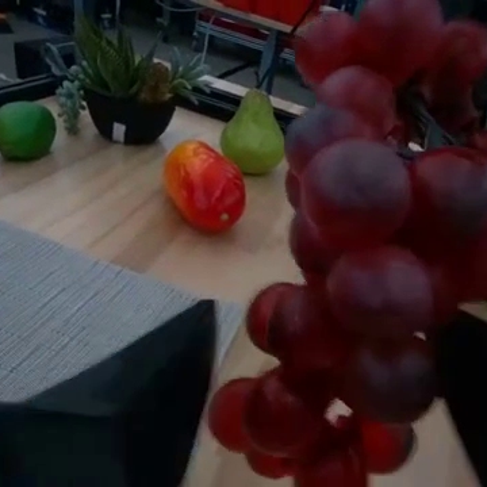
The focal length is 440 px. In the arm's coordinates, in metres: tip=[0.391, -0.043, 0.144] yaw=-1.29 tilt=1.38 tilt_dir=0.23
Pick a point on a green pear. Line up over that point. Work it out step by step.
Green pear: pixel (252, 137)
Going straight down, the gripper lands at: (327, 323)
Error right in the picture ≈ -0.029 m
Error up in the picture ≈ 0.385 m
Picture right, in the arm's axes = (cos(yaw), sin(yaw)) = (cos(-1.29), sin(-1.29)) = (0.277, -0.961)
Picture up, in the arm's axes = (-sin(yaw), cos(yaw)) = (0.961, 0.277)
Move = error right × picture right + error up × picture up = -0.029 × (0.277, -0.961) + 0.385 × (0.961, 0.277) = (0.362, 0.135) m
New position = tip + move = (0.391, -0.043) + (0.362, 0.135) = (0.753, 0.092) m
Length of the move = √(0.362² + 0.135²) = 0.386 m
Already lined up (within 0.02 m)? 0.386 ≥ 0.02, so no
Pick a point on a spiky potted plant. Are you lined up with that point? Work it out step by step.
Spiky potted plant: pixel (131, 85)
Going straight down, the gripper lands at: (327, 323)
Error right in the picture ≈ -0.161 m
Error up in the picture ≈ 0.387 m
Picture right, in the arm's axes = (cos(yaw), sin(yaw)) = (cos(-1.29), sin(-1.29)) = (0.277, -0.961)
Picture up, in the arm's axes = (-sin(yaw), cos(yaw)) = (0.961, 0.277)
Move = error right × picture right + error up × picture up = -0.161 × (0.277, -0.961) + 0.387 × (0.961, 0.277) = (0.327, 0.262) m
New position = tip + move = (0.391, -0.043) + (0.327, 0.262) = (0.718, 0.219) m
Length of the move = √(0.327² + 0.262²) = 0.419 m
Lined up (within 0.02 m)? 0.419 ≥ 0.02, so no
